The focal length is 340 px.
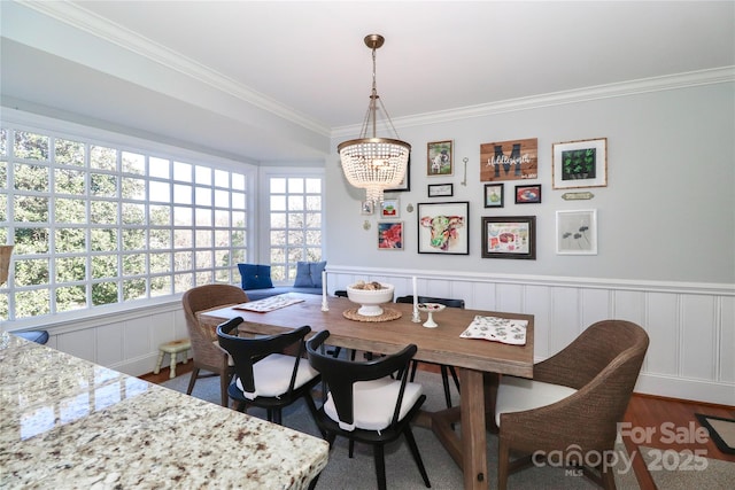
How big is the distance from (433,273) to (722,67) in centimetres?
267

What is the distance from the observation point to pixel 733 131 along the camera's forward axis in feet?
8.25

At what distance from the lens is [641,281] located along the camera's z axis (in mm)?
2758

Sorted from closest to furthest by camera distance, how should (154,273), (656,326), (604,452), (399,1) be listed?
(604,452)
(399,1)
(656,326)
(154,273)

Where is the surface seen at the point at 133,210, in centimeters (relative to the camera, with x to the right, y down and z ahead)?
(-226, -33, 331)

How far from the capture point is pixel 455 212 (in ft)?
11.1

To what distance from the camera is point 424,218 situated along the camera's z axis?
353 centimetres

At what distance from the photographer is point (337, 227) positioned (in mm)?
4039

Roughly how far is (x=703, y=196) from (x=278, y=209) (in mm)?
4293

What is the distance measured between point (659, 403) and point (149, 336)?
4447mm

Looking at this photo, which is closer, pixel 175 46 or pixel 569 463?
pixel 569 463

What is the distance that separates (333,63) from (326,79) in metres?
0.27

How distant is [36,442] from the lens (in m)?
0.65

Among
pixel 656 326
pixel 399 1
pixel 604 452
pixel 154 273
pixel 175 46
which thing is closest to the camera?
pixel 604 452

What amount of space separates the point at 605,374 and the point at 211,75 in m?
3.02

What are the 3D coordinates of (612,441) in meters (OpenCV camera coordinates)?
(1.04, 0.83, 1.45)

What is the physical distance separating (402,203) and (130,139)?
2.69 m

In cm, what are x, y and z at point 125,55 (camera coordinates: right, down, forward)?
(-148, -116, 209)

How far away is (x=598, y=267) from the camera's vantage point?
9.46ft

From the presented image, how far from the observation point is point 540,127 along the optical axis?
3049 millimetres

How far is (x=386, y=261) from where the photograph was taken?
376 cm

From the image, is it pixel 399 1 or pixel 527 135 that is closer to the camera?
pixel 399 1
